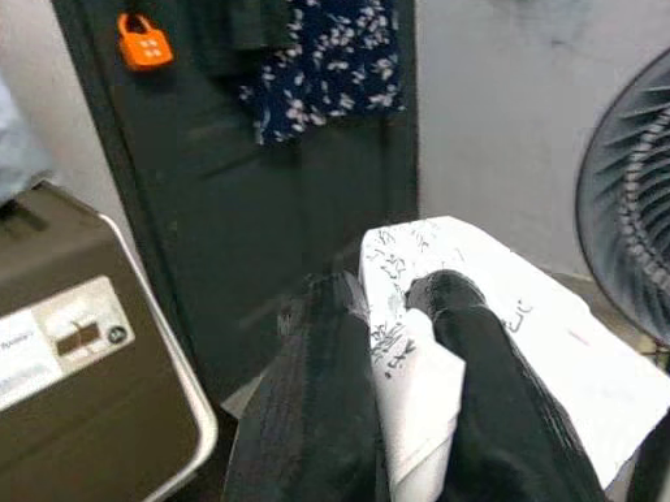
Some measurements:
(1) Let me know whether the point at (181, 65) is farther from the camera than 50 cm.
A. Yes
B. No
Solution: A
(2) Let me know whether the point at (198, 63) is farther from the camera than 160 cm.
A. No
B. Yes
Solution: A
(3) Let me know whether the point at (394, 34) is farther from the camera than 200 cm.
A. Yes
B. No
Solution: B
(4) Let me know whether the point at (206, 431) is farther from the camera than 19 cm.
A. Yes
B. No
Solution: A
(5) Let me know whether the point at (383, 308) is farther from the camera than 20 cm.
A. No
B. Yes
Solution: A
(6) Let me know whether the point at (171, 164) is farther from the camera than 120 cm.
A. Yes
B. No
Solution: B
